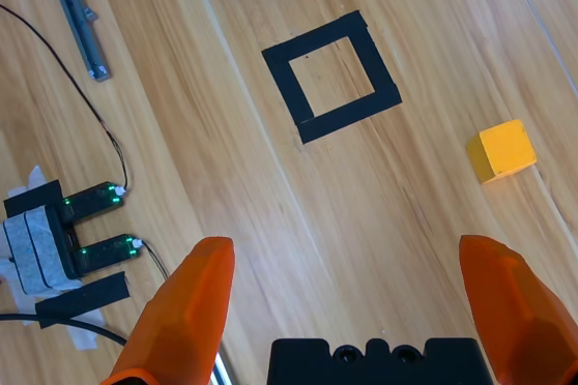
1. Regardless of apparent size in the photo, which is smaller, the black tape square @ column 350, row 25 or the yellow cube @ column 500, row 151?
yellow cube
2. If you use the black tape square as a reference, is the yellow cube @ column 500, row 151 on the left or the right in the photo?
right
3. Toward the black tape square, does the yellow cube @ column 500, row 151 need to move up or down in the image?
up
